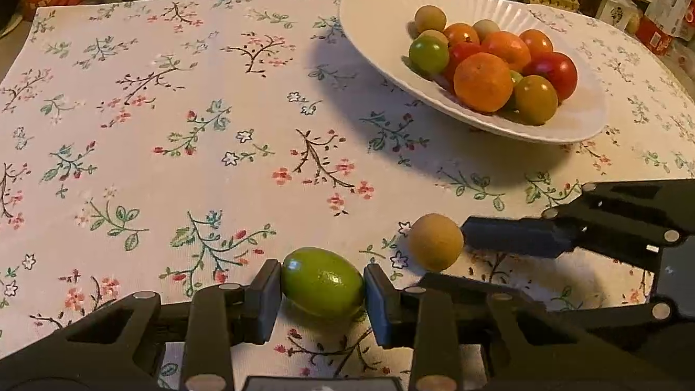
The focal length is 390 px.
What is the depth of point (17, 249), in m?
0.161
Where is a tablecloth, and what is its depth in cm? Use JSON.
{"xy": [150, 116], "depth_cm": 22.6}
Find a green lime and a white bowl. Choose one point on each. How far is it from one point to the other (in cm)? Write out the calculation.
Green lime: at (323, 284), depth ~ 14.3 cm
White bowl: at (470, 0), depth ~ 31.0 cm
Offset across the image ~ 24.3 cm
Depth offset = 31.0 - 14.3 = 16.7 cm
Distance = sqrt(offset across the image**2 + depth offset**2) = sqrt(24.3**2 + 16.7**2) = 29.5 cm
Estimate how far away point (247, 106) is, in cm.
23.9
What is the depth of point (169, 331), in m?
0.093
